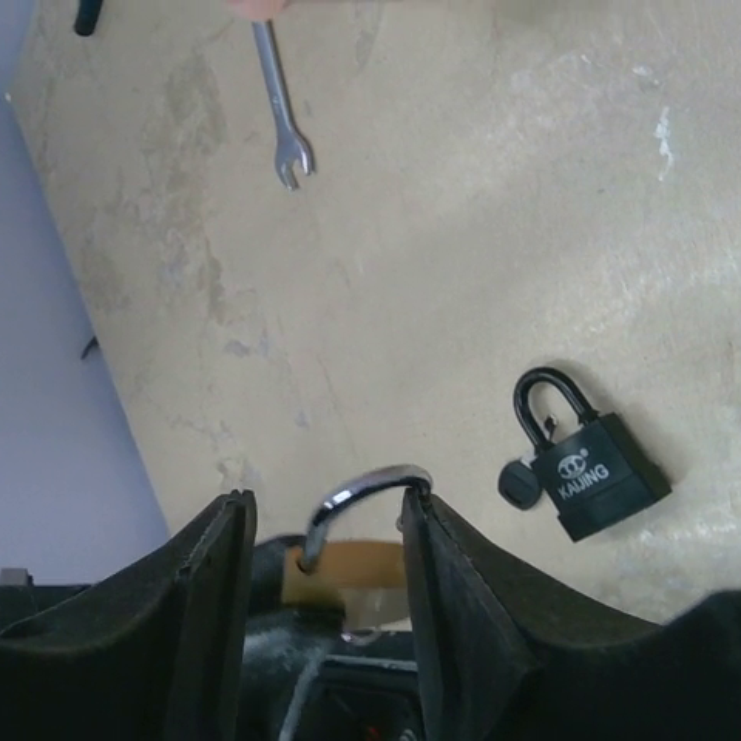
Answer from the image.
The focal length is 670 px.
**Viewing this photo the right way up, on which side of the black padlock at <601, 479> does the wrench at <290, 145> appear: left or right?**
left

**From the wrist camera's view, if the gripper slides left, is it moving away from or toward the black padlock at <601, 479>?**
away from

**Taking the top-left corner as the origin, which would have the minimum y pixel coordinate, the wrench at <290, 145> or the black padlock at <601, 479>?**
the wrench

